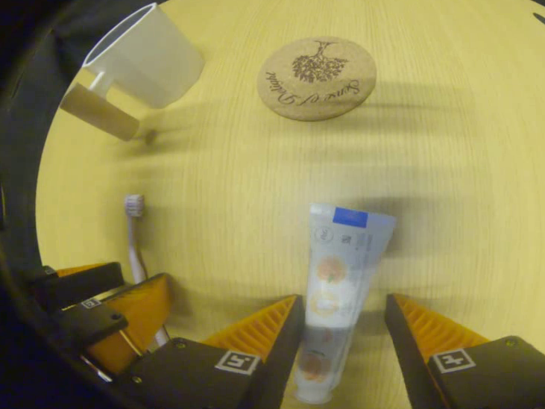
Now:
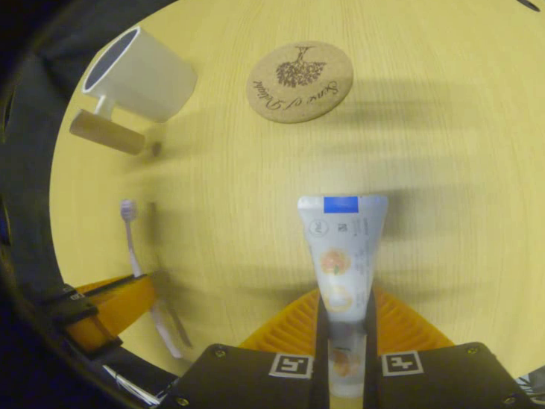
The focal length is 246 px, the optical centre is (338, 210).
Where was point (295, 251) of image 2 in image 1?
[297, 262]
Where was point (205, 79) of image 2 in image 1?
[214, 67]
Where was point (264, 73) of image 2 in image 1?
[279, 65]
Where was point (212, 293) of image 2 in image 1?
[199, 301]
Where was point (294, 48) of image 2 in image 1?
[313, 42]
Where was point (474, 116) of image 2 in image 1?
[496, 130]
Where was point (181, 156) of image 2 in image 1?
[177, 148]
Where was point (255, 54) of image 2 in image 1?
[271, 44]
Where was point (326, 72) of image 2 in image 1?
[347, 70]
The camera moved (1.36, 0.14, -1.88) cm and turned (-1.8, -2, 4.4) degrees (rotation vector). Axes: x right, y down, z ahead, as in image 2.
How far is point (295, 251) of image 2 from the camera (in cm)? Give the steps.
Same point in image 1: (297, 262)
Lens distortion: too large to triangulate
Estimated depth ≈ 18.6 cm
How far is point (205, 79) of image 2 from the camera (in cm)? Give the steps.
Same point in image 1: (214, 67)
Lens distortion: too large to triangulate
Estimated depth ≈ 20.4 cm
